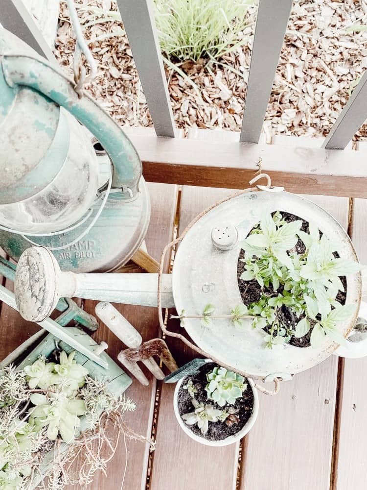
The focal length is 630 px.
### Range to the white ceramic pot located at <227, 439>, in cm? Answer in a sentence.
In this image, the depth of the white ceramic pot located at <227, 439> is roughly 80.3 cm.

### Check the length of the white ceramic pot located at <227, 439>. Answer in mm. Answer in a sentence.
Physically, the white ceramic pot located at <227, 439> is about 100 mm in length.

